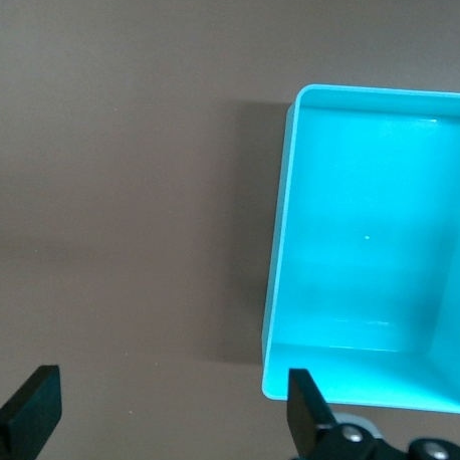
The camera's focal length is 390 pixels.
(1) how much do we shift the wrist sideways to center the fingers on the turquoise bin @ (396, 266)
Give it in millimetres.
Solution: right by 249 mm
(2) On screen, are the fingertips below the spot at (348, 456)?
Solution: no
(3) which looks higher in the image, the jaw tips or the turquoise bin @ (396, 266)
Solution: the turquoise bin @ (396, 266)
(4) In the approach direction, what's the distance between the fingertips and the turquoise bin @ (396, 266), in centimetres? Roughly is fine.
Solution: 31 cm
